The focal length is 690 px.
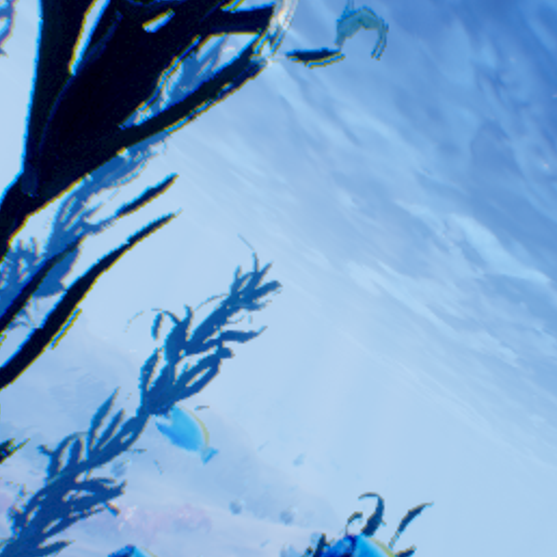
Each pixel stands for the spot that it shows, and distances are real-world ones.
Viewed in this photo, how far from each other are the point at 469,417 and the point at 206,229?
1256 inches

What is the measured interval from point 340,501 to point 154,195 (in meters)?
61.5

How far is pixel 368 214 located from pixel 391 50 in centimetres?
1172

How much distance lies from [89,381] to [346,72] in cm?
1575

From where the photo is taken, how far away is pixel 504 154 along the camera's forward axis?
47.6 feet

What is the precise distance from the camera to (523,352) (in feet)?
87.7

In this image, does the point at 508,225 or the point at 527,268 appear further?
the point at 527,268

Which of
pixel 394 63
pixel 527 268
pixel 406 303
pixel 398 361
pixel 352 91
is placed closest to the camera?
pixel 394 63

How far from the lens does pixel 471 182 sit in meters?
16.9

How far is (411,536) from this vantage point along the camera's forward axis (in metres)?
74.8

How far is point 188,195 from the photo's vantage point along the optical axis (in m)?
57.7

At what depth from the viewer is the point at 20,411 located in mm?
24168

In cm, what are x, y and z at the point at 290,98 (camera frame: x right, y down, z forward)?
(55, -520, 2149)

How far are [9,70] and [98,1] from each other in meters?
71.3

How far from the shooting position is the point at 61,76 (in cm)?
199

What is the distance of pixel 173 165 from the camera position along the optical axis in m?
49.4

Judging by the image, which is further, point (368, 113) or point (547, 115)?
point (368, 113)

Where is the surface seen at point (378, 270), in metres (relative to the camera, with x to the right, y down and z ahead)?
(4.91, -0.28, 32.81)

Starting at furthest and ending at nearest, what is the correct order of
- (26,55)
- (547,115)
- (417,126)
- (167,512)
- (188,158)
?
(26,55)
(188,158)
(167,512)
(417,126)
(547,115)

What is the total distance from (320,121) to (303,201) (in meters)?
10.5

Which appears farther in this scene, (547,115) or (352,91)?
(352,91)

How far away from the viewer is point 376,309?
42.6 m

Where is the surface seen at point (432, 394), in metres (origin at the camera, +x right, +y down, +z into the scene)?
(14.04, 10.50, 60.37)
